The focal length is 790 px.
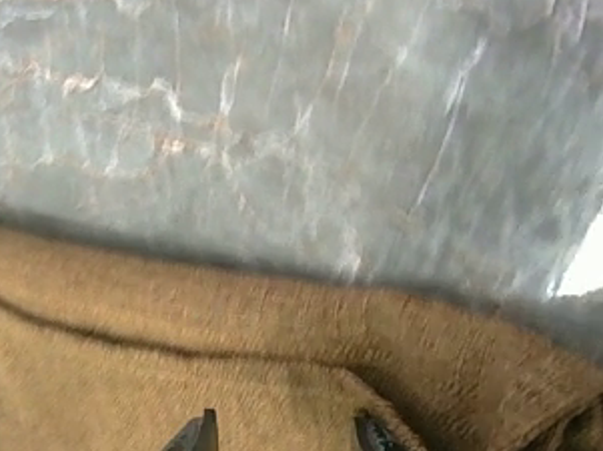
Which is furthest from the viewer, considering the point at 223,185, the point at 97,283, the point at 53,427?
the point at 53,427

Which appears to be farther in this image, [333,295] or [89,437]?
[89,437]

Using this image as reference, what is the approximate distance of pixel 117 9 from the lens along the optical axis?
18.9 centimetres

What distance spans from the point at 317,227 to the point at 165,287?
0.051m

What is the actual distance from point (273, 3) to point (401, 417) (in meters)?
0.083

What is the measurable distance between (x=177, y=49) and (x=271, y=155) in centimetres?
3.5

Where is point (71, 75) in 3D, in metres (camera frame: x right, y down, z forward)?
(-0.059, -0.038, 0.206)

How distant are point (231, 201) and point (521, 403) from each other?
76 mm

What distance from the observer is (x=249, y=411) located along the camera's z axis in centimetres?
17.6

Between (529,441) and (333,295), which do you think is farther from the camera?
(333,295)

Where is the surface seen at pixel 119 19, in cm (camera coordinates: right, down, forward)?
(-4.2, -4.7, 18.9)

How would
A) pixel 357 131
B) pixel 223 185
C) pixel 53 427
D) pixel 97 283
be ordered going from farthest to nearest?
1. pixel 53 427
2. pixel 97 283
3. pixel 223 185
4. pixel 357 131

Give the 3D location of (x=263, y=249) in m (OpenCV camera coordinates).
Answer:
(-0.008, 0.005, 0.167)

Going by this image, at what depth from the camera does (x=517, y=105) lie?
12.4 centimetres

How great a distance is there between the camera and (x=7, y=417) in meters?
0.257

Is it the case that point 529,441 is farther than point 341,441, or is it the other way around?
point 341,441

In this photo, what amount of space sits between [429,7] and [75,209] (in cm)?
12.0

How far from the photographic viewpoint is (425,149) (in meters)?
0.136

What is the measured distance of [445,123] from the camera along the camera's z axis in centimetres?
13.3

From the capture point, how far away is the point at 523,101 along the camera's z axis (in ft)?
0.405

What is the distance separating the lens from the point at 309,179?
155 millimetres

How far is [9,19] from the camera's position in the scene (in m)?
0.222
